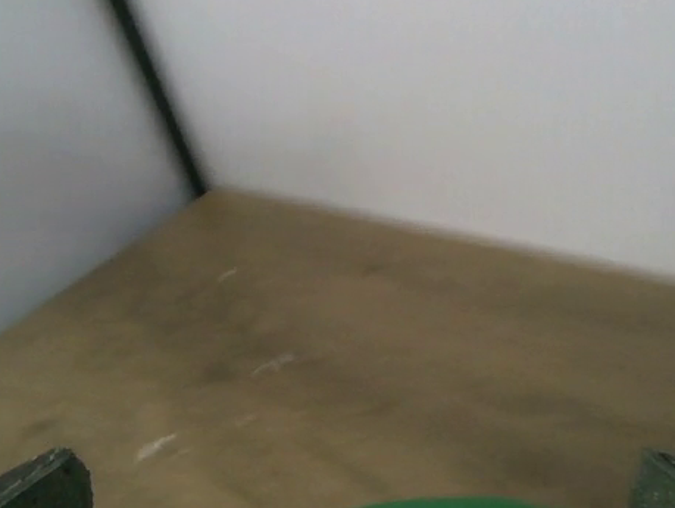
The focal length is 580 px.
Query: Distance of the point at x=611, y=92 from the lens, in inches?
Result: 17.7 inches.
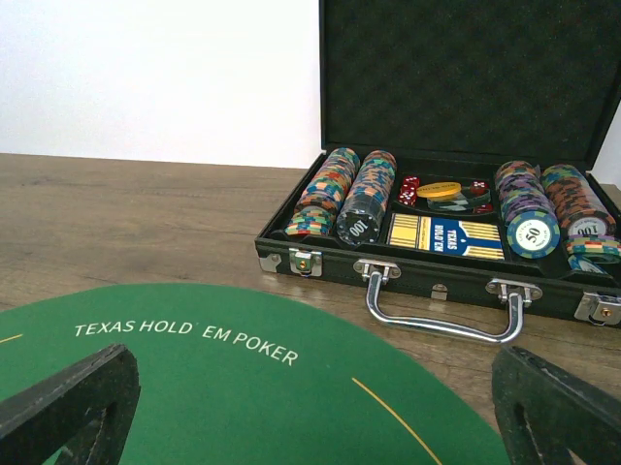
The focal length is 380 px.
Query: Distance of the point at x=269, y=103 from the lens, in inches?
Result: 18.9 inches.
